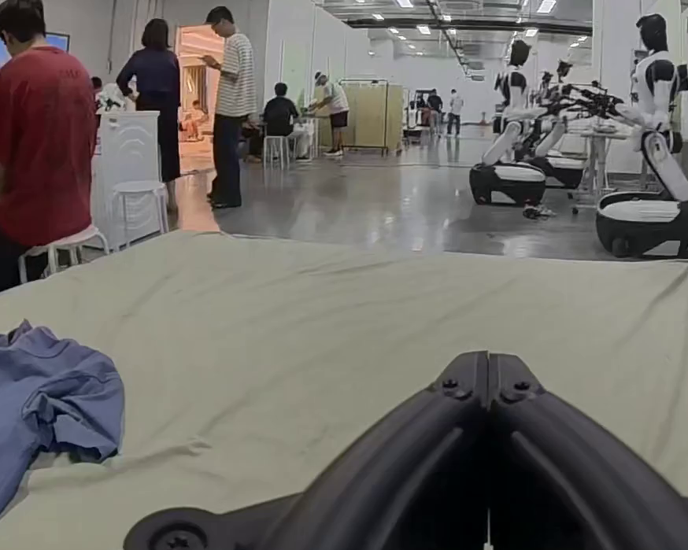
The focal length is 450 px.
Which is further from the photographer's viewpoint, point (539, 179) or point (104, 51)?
point (104, 51)

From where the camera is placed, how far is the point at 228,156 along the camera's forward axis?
376.6cm

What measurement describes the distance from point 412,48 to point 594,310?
811.7 centimetres

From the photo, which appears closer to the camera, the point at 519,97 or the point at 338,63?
the point at 519,97

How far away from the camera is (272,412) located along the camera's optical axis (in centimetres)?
58.0

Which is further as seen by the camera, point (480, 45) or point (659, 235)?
point (480, 45)

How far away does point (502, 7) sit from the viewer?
7259 millimetres

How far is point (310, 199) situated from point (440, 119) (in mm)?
4303

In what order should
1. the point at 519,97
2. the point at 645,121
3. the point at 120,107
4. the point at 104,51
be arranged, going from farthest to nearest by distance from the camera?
1. the point at 104,51
2. the point at 519,97
3. the point at 120,107
4. the point at 645,121

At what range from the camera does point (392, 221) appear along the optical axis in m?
3.63

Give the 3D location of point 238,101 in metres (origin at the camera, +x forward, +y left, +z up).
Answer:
(3.522, 0.928, 1.359)

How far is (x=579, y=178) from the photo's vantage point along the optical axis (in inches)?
180.27

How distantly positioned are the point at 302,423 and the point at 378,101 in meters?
7.98

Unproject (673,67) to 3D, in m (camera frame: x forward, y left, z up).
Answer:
(1.846, -1.836, 1.139)

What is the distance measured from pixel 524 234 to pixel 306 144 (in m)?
5.02

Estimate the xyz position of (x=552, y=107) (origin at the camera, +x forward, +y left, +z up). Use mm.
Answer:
(3494, -1843, 1484)

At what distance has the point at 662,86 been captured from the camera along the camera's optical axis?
1.92 m

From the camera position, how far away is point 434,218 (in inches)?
144.94

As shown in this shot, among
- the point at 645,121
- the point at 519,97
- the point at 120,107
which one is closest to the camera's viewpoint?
the point at 645,121

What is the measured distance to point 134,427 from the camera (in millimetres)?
536

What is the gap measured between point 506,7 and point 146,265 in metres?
8.76

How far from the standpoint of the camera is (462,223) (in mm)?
3456

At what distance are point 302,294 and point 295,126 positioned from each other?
6575 mm
